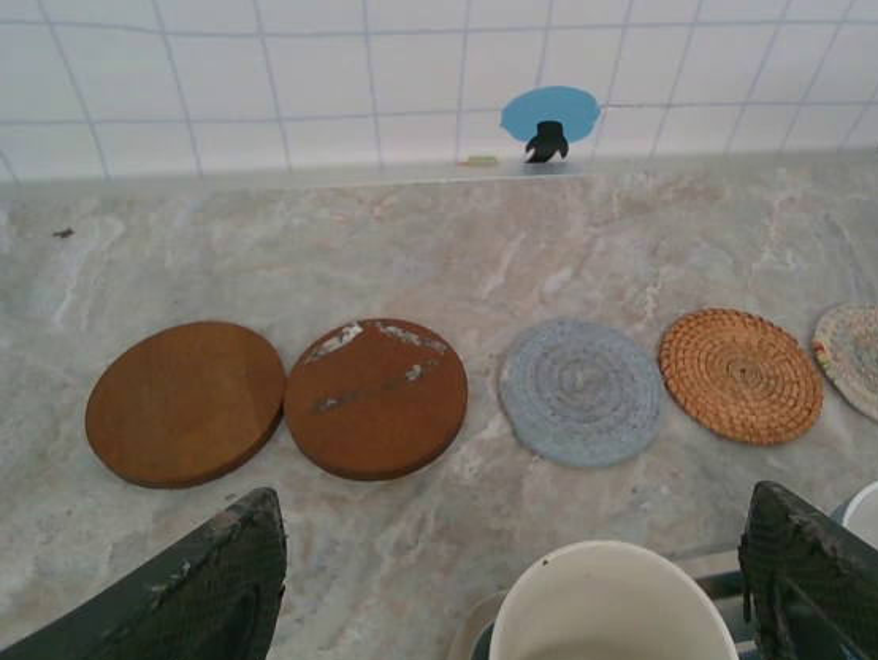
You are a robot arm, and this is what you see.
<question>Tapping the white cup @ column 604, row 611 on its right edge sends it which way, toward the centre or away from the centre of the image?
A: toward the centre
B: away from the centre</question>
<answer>A: toward the centre</answer>
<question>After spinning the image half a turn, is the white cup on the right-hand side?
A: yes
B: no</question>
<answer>B: no</answer>
